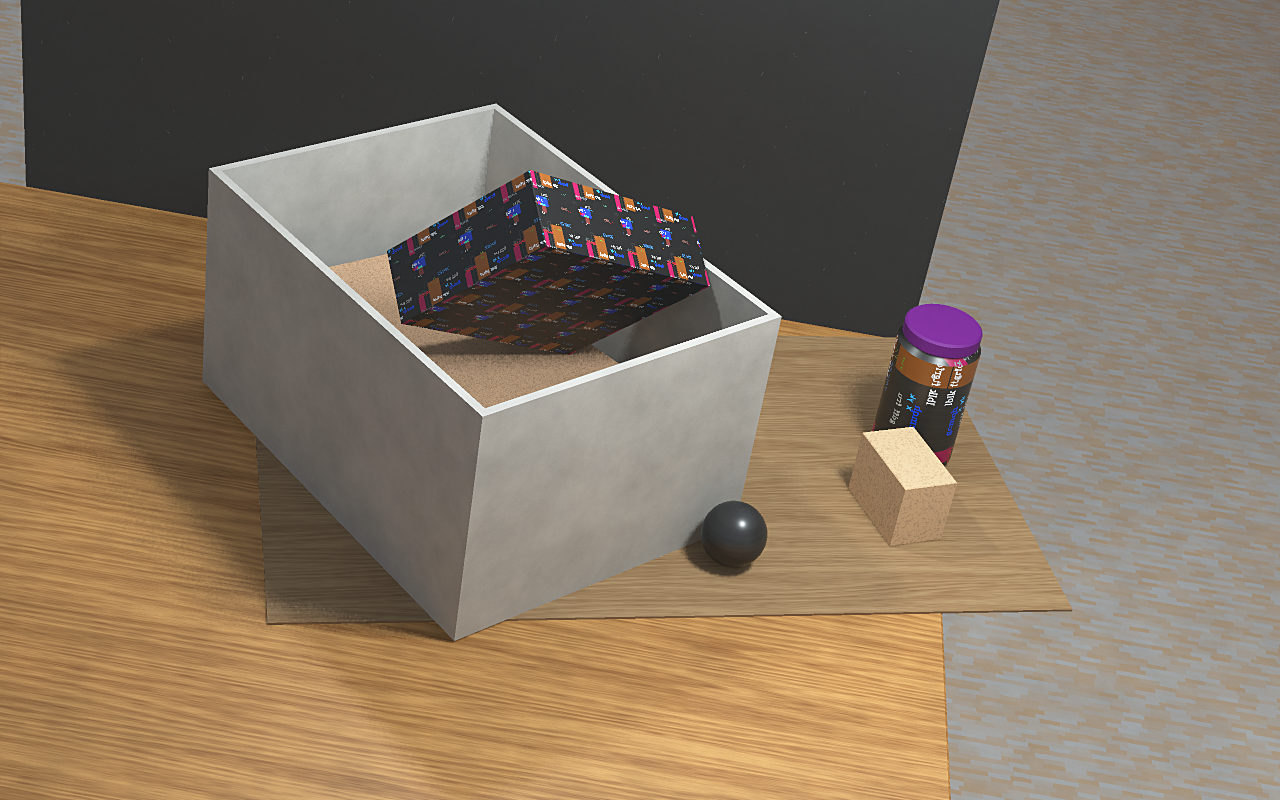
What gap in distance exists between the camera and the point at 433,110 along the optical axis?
7.289 ft

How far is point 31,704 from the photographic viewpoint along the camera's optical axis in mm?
1491

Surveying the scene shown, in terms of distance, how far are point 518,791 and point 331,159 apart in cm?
61.0

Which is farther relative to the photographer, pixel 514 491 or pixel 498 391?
pixel 498 391

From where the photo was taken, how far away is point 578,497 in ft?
5.296

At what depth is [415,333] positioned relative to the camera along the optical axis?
1737 millimetres

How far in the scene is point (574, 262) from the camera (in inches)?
62.20

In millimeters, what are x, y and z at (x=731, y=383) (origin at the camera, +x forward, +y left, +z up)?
(1666, -75, 14)

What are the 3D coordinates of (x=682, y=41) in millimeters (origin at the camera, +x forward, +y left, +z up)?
(2149, -45, 379)

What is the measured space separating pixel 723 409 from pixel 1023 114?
2672mm

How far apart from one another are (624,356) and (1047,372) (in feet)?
5.553

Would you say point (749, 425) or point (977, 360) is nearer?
point (749, 425)

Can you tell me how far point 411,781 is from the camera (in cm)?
148.4

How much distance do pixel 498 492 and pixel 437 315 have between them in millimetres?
167

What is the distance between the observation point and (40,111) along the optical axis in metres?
2.268

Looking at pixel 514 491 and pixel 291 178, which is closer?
pixel 514 491

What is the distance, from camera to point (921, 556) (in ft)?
5.867
